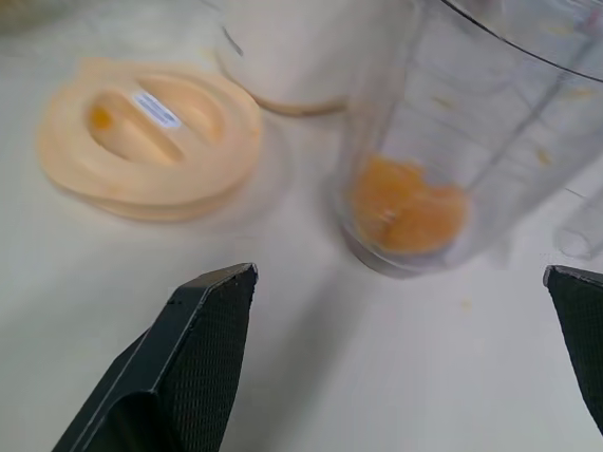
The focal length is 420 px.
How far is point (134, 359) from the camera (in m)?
0.060
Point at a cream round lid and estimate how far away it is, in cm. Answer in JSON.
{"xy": [154, 142], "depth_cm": 25.3}
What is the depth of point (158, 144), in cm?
25.3
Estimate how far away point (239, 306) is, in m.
0.090
